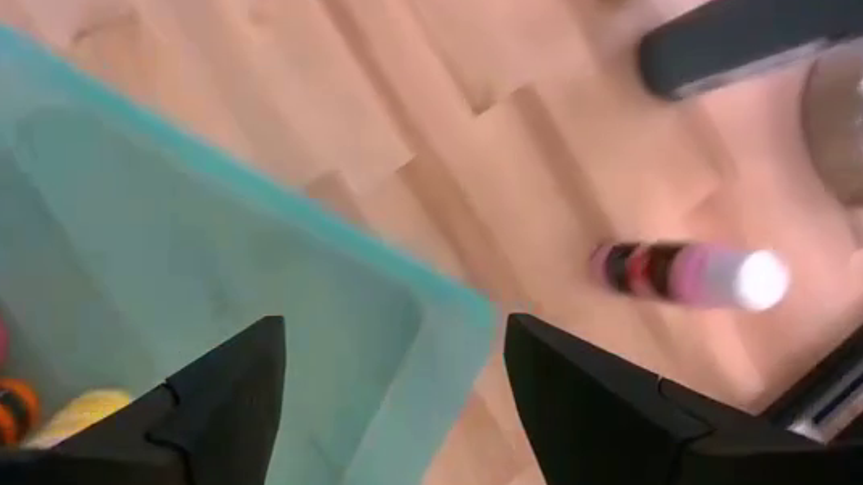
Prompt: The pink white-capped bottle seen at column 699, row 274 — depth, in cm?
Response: 24.9 centimeters

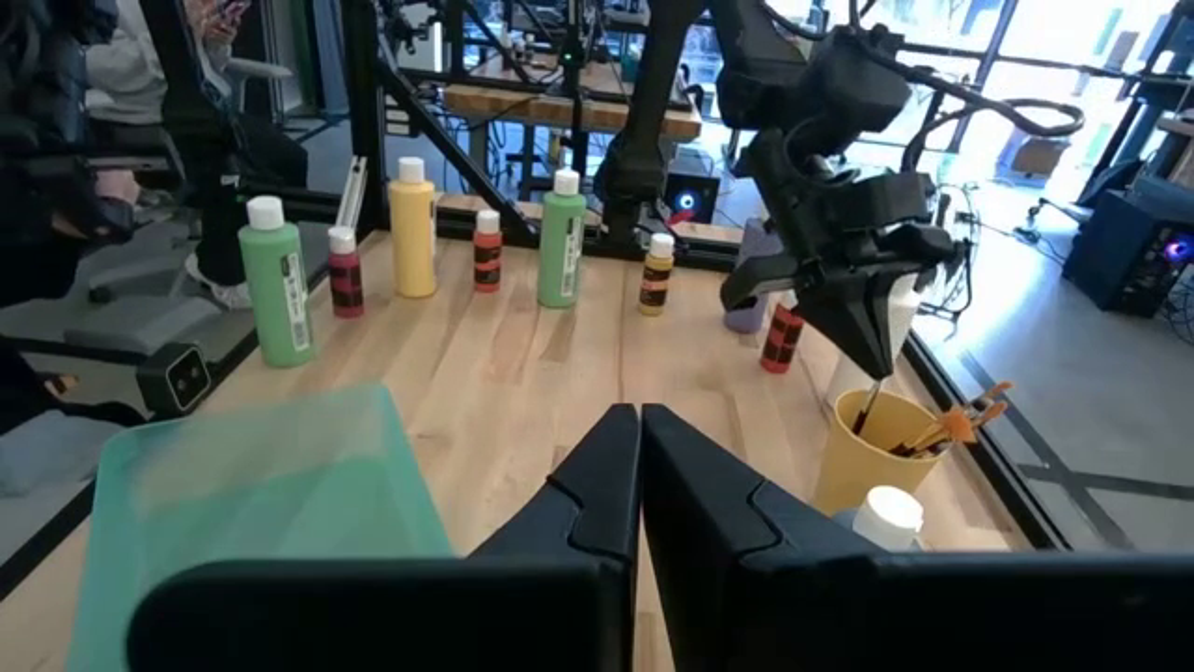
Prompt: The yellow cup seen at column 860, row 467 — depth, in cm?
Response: 43.2 centimeters

